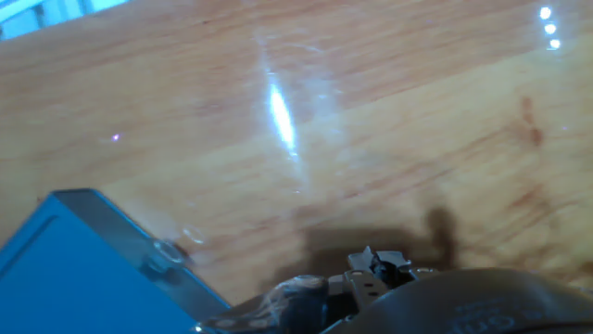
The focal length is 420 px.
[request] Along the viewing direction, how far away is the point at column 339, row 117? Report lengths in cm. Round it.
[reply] The point at column 339, row 117 sits about 41 cm away.
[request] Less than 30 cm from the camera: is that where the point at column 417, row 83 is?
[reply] No.
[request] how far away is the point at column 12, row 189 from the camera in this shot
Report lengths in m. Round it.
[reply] Close to 0.41 m.
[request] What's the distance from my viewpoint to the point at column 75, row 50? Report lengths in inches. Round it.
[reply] Close to 16 in.
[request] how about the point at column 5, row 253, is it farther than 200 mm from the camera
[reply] Yes.
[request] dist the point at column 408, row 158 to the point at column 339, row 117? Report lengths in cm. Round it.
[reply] Just about 8 cm.
